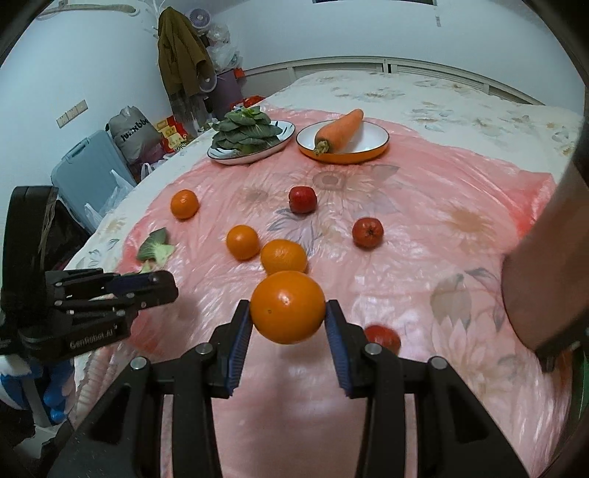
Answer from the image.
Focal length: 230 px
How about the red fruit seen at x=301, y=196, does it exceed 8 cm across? No
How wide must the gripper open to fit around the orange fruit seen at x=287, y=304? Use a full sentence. The orange fruit seen at x=287, y=304 is roughly 3.7 cm across.
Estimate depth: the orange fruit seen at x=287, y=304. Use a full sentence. Measured from the camera, the orange fruit seen at x=287, y=304 is 10.1 cm away.
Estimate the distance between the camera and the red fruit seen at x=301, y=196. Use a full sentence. Along the camera's viewing axis, the red fruit seen at x=301, y=196 is 26.2 cm out.
